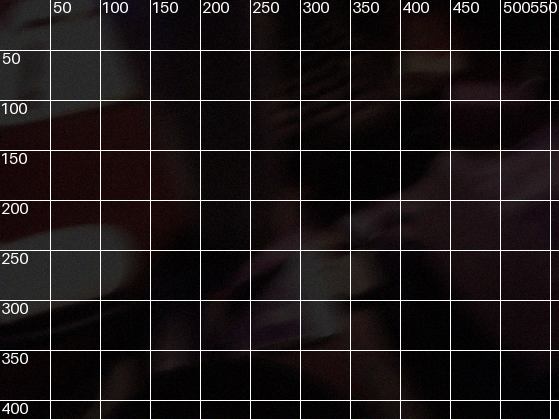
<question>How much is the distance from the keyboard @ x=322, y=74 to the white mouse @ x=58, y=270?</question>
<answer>24.9 centimetres</answer>
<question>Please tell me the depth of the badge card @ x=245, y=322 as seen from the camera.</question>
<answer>22.7 centimetres</answer>
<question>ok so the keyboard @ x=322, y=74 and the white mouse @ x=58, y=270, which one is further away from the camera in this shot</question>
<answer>The keyboard</answer>
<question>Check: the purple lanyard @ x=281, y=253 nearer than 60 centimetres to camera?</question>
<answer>Yes</answer>
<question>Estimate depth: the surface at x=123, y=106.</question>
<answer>38.6 centimetres</answer>
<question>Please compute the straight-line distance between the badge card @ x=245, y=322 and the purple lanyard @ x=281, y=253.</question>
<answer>4.8 centimetres</answer>
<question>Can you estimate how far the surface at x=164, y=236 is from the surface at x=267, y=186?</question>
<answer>9.5 centimetres</answer>
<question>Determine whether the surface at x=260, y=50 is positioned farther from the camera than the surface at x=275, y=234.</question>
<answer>No</answer>
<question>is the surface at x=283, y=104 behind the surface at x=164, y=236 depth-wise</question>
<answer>Yes</answer>
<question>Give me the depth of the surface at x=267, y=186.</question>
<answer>22.8 centimetres</answer>
